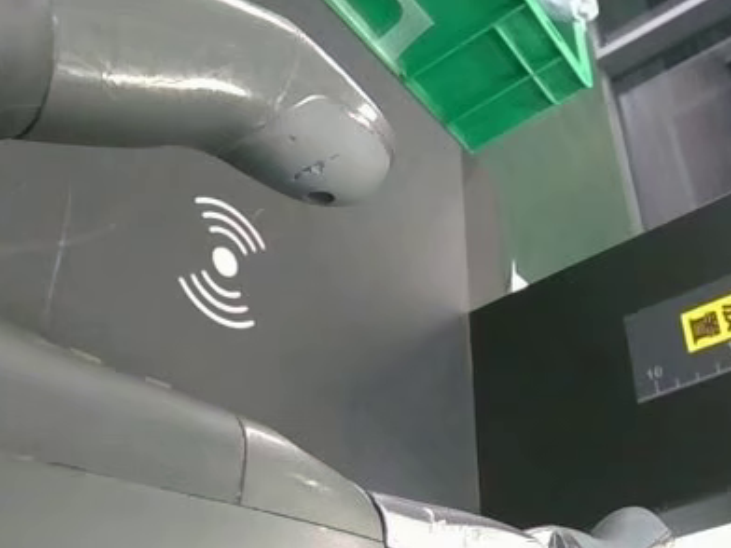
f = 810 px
Any idea how far pixel (x=543, y=27) is from pixel (x=491, y=13)? Give it in millimeters. Answer in a sentence. Measured point to point, pixel (x=543, y=27) and pixel (x=491, y=13) are 30mm apart.
Any idea how far pixel (x=349, y=261) is from pixel (x=480, y=397)? Give it in millimeters. Answer in a sentence. Measured point to point, pixel (x=349, y=261) and pixel (x=480, y=397) are 91mm apart.
Any idea how far pixel (x=399, y=36) is from pixel (x=433, y=440)? Give it in millimeters. Answer in a sentence. Measured point to point, pixel (x=399, y=36) and pixel (x=433, y=440) are 245mm apart.
How far is pixel (x=718, y=485) from where the picture was taken? Give it in millimeters. Answer in a sentence. Measured from the camera, pixel (x=718, y=485) is 271mm away.
